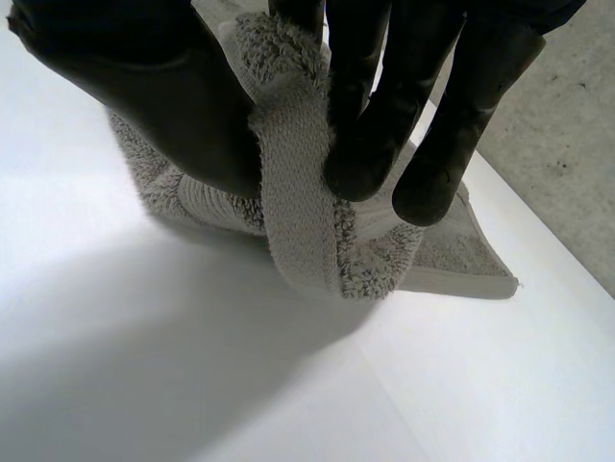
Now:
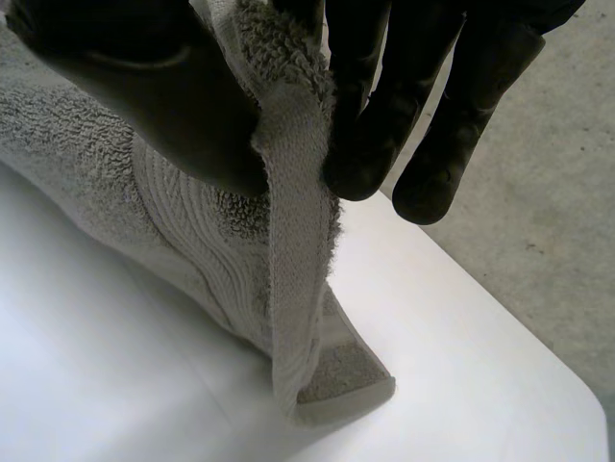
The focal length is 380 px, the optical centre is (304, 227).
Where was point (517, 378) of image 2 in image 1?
out of view
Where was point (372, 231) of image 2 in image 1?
[502, 216]
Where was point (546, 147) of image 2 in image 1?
out of view
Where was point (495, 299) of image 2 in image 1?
out of view
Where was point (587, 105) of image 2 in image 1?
out of view
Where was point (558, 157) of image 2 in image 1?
out of view
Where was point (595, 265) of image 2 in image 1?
out of view
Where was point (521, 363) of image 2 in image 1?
out of view
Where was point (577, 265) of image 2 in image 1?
out of view
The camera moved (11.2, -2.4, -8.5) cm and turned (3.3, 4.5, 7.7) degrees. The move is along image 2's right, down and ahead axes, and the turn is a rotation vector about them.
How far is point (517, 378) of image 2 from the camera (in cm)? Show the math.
In image 1: out of view, so can't triangulate
Depth by eye ≈ 50.5 cm
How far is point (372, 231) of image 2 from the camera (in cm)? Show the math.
In image 1: (502, 216)
Lens distortion: small
With the camera's turn undone = (502, 216) rotated by (-3.3, -4.5, -7.7) degrees = (464, 214)
Parallax in x = 464 − 372 = 92 px
Pixels from centre = 464 − 304 = 160 px
Depth = (focal length × move right − pixels from centre × move ahead) / parallax = (380 × 11.2 − 160 × (-8.5)) / 92 = (4256 − (-1360)) / 92 = 5616 / 92 = 61.0 cm
